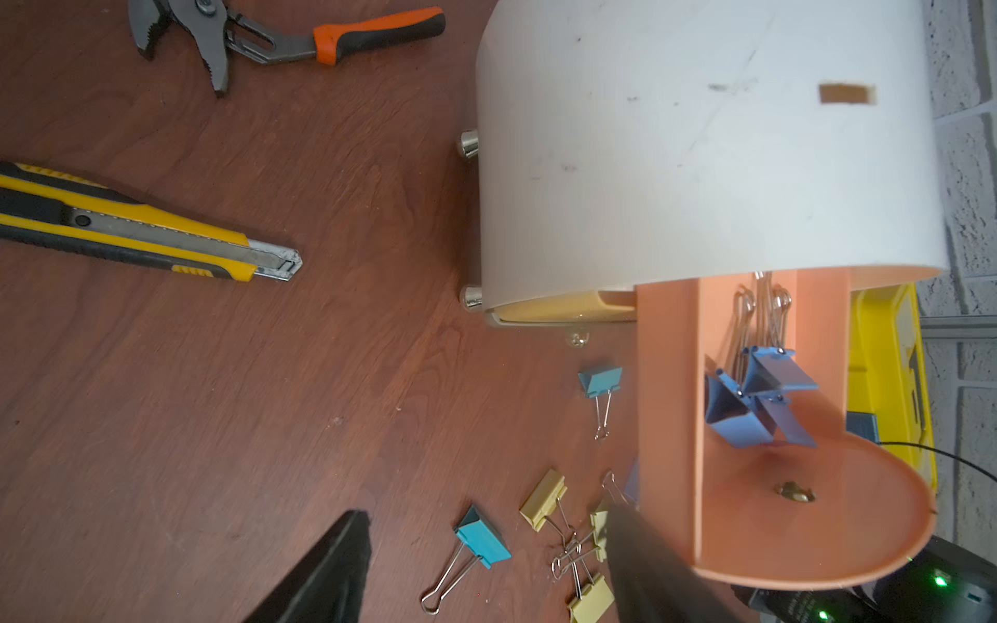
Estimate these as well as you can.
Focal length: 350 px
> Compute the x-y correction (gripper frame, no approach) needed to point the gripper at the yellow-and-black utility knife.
0.210 m to the left and 0.048 m up
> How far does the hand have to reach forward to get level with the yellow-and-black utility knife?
0.120 m
